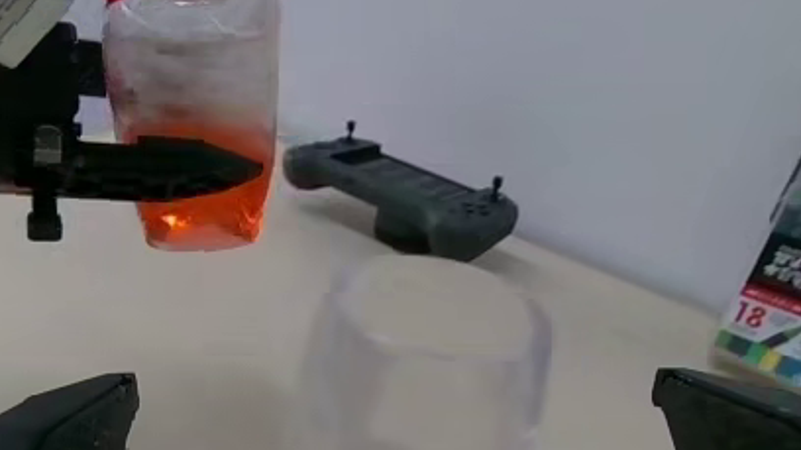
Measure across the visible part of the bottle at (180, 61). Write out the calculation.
Physical size ≈ 6.4 cm
Edges: (105, 61), (277, 61)
Apparent size = 277 − 105 = 172 px
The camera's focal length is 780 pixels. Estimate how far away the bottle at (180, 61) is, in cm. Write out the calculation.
Distance from the camera = focal length × physical size ÷ apparent size = 780 × 6.4 ÷ 172 = 29.0 cm
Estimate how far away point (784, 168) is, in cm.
56.0
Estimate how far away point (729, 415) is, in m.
0.087
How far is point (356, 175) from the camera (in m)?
0.654
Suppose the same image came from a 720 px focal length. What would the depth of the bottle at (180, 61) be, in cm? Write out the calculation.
Distance from the camera = focal length × physical size ÷ apparent size = 720 × 6.4 ÷ 172 = 26.8 cm
